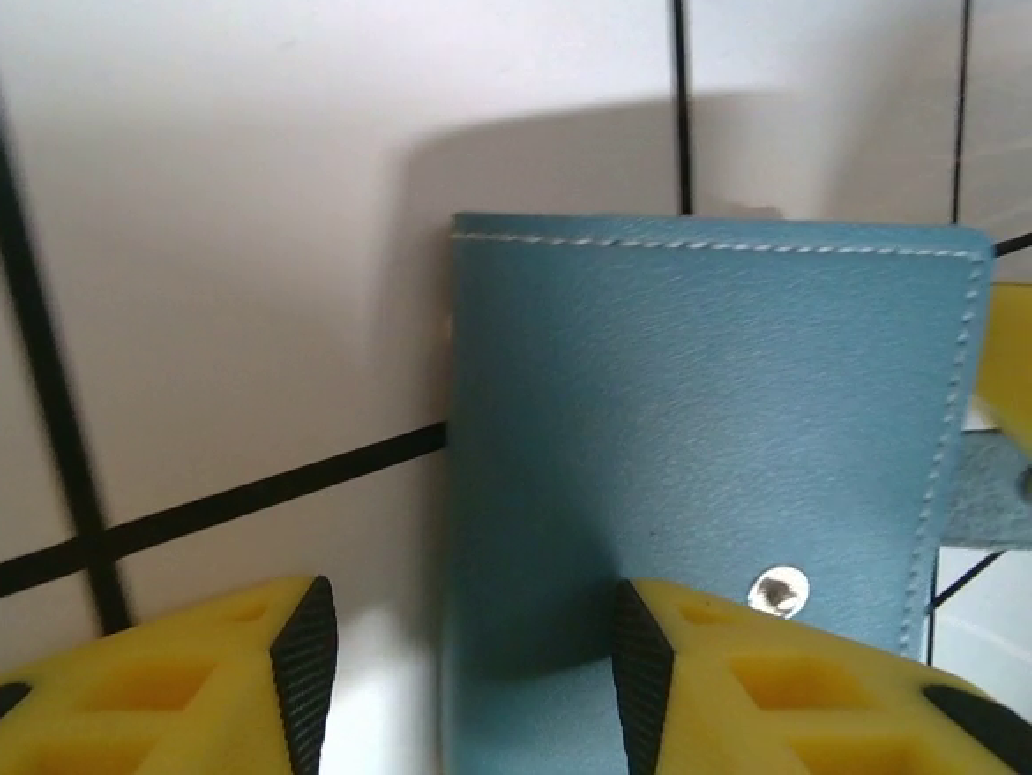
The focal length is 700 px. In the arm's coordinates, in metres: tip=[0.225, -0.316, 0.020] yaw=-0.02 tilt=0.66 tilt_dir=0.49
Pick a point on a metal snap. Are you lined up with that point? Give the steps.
Metal snap: pixel (771, 590)
Where the gripper would land if lowered straight down: (469, 606)
Gap right in the picture ≈ 0.039 m
Gap up in the picture ≈ 0.000 m
Picture right, in the arm's axes = (cos(yaw), sin(yaw)) = (cos(-0.02), sin(-0.02)) = (1.000, -0.020)
Picture up, in the arm's axes = (-sin(yaw), cos(yaw)) = (0.020, 1.000)
Move = gap right * picture right + gap up * picture up = 0.039 * (1.000, -0.020) + 0.000 * (0.020, 1.000) = (0.039, -0.001) m
Goal = tip + move = (0.225, -0.316) + (0.039, -0.001) = (0.264, -0.317) m
Distance to move = sqrt(0.039^2 + (-0.001)^2) = 0.039 m
Lined up (within 0.02 m)? 0.039 >= 0.02, so no
